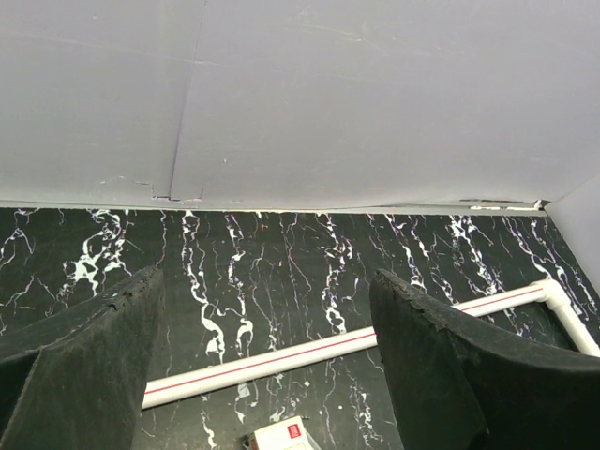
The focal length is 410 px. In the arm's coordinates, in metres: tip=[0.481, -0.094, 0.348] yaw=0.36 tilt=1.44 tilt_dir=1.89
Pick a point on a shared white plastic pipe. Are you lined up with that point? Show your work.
Shared white plastic pipe: at (187, 384)
Going straight down, the gripper lands at: (175, 409)
Offset right in the picture ≈ 0.007 m
Offset up in the picture ≈ 0.022 m
Picture right, in the arm's axes = (cos(yaw), sin(yaw)) = (cos(0.36), sin(0.36)) = (0.936, 0.352)
Picture up, in the arm's axes = (-sin(yaw), cos(yaw)) = (-0.352, 0.936)
Move = offset right × picture right + offset up × picture up = 0.007 × (0.936, 0.352) + 0.022 × (-0.352, 0.936) = (-0.001, 0.023) m
New position = tip + move = (0.481, -0.094) + (-0.001, 0.023) = (0.480, -0.071) m
Length of the move = √((-0.001)² + 0.023²) = 0.023 m
Lined up (within 0.02 m)? 0.023 ≥ 0.02, so no
